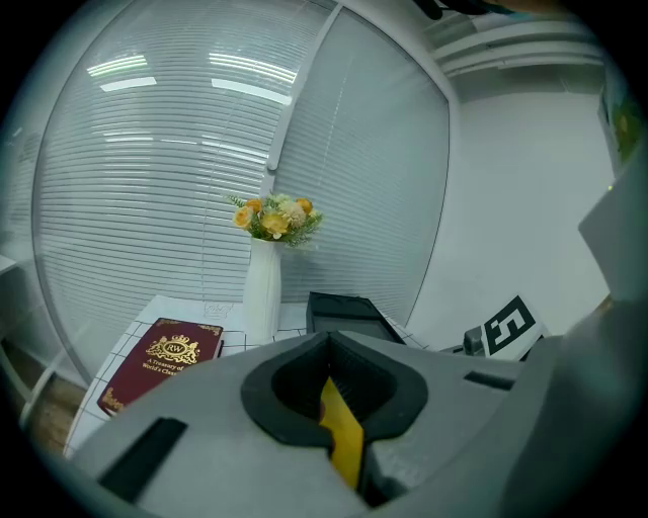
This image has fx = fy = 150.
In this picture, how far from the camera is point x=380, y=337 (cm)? about 33.1 cm
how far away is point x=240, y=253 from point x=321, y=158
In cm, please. about 41.8 cm
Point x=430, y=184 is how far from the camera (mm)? about 776 mm
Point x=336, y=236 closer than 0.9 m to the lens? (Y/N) Y
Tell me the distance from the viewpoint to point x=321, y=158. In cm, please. about 47.4 cm
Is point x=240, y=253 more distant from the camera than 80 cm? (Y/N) N
